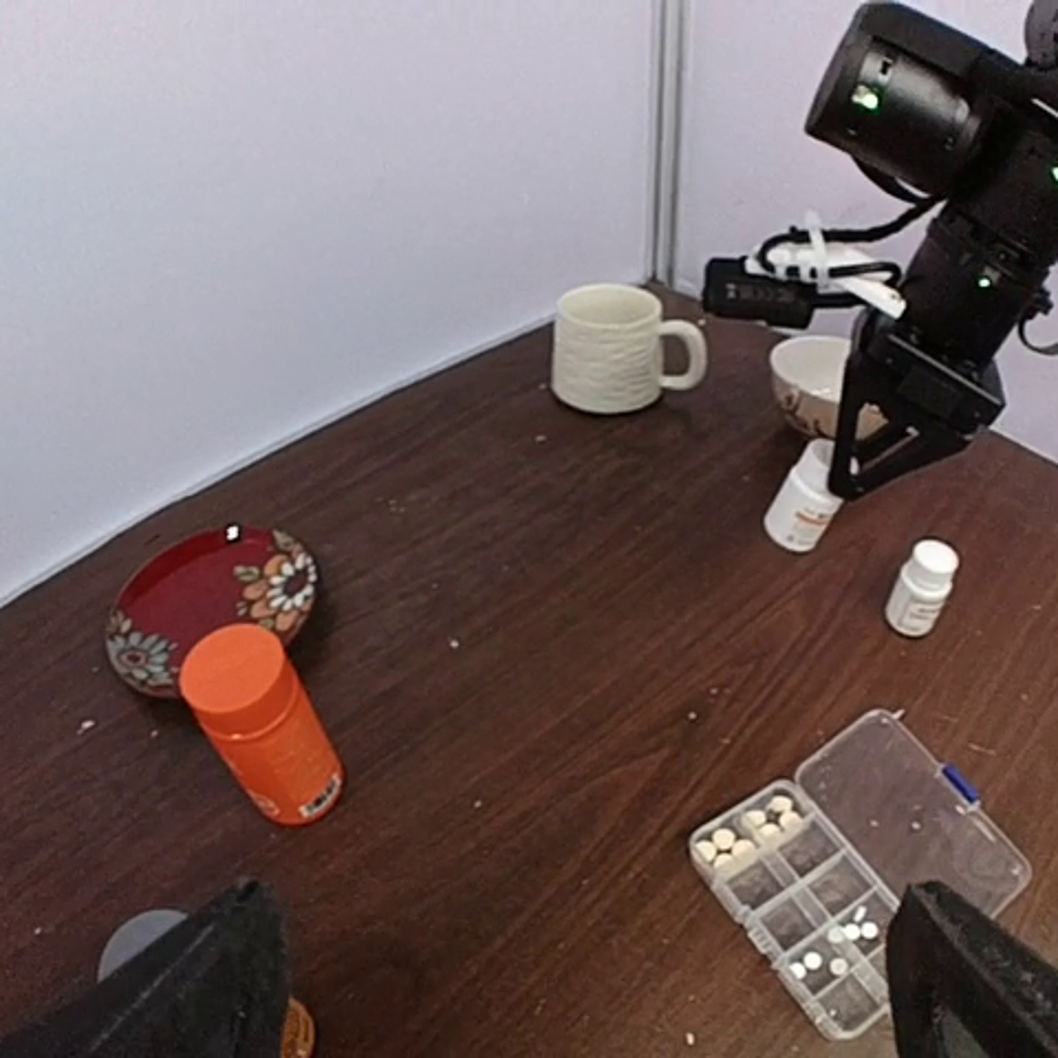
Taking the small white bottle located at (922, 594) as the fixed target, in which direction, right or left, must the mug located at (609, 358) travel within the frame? right
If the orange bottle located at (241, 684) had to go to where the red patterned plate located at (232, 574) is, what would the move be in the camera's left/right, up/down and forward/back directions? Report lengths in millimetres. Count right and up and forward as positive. -99, 42, 190
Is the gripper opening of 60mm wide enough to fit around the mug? no
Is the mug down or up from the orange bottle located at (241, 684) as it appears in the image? up
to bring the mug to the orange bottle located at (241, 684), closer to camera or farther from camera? closer
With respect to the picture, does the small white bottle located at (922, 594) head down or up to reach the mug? up
